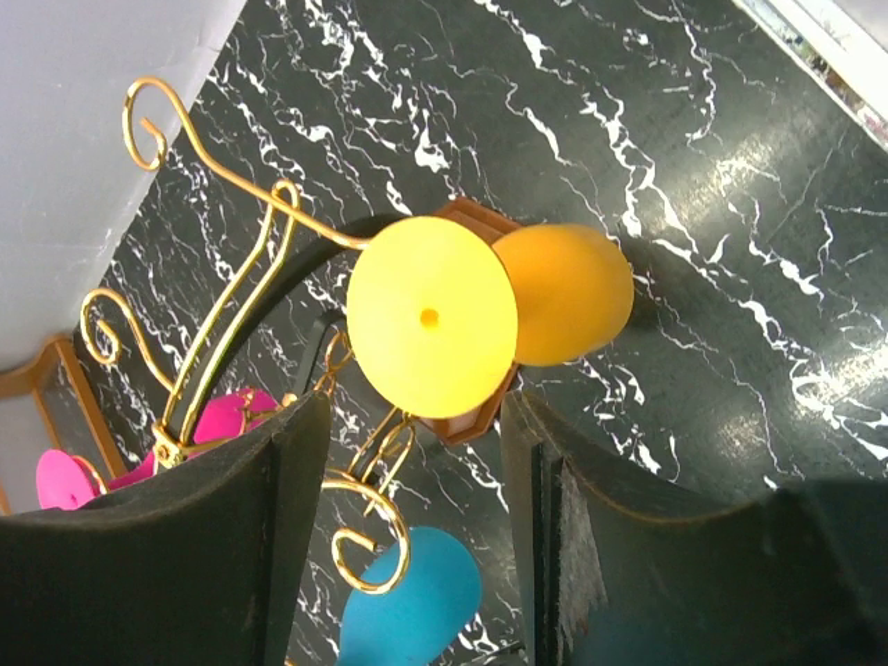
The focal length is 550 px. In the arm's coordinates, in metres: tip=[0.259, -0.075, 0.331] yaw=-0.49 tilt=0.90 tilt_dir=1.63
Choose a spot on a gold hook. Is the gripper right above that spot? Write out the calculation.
Gold hook: at (355, 243)
Going straight down, the gripper lands at: (497, 368)
Gap right in the image ≈ -0.066 m
Gap up in the image ≈ 0.044 m
Image right, in the arm's axes = (cos(yaw), sin(yaw)) = (cos(-0.49), sin(-0.49)) = (0.882, -0.471)
Image up, in the arm's axes = (-sin(yaw), cos(yaw)) = (0.471, 0.882)
Move = gap right × image right + gap up × image up = -0.066 × (0.882, -0.471) + 0.044 × (0.471, 0.882) = (-0.037, 0.070) m
New position = tip + move = (0.259, -0.075) + (-0.037, 0.070) = (0.222, -0.005) m
Distance to move = √((-0.037)² + 0.070²) = 0.079 m
Lined up (within 0.02 m)? 0.079 ≥ 0.02, so no
